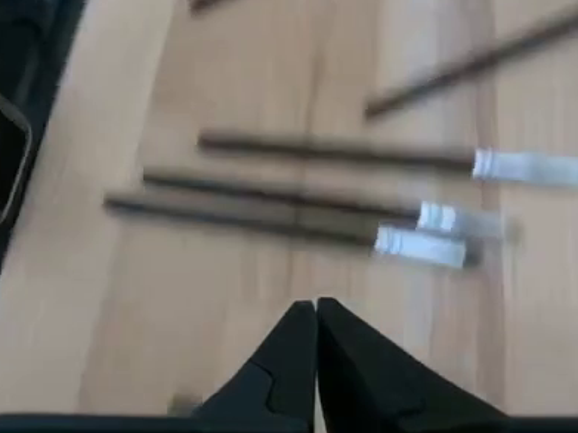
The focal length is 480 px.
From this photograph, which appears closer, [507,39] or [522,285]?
[522,285]

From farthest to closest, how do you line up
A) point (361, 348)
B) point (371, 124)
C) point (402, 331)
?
point (371, 124)
point (402, 331)
point (361, 348)

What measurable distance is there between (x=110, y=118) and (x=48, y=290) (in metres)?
0.08

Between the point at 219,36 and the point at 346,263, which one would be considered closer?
the point at 346,263

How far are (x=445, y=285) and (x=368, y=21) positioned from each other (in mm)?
120

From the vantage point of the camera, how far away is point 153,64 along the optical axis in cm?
21.2

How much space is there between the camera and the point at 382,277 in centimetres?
17.0

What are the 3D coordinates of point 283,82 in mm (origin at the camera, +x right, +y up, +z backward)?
(-3, 57, -204)

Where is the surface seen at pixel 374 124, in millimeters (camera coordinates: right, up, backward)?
(34, 36, -194)

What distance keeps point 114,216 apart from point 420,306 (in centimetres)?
12.0

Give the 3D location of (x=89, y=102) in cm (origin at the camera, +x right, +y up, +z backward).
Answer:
(-8.8, 5.0, -20.7)

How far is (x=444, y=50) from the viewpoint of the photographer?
8.06 inches

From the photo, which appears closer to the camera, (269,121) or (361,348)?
(361,348)

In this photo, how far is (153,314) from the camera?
17.0 cm

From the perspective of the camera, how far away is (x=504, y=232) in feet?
0.57

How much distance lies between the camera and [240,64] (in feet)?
0.69

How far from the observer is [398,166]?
0.609ft

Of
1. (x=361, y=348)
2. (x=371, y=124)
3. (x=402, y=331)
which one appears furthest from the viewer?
(x=371, y=124)

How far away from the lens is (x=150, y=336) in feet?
0.55

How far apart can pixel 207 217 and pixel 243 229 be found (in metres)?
0.01

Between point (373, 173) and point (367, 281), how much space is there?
0.140 ft

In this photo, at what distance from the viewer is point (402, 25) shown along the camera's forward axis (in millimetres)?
211
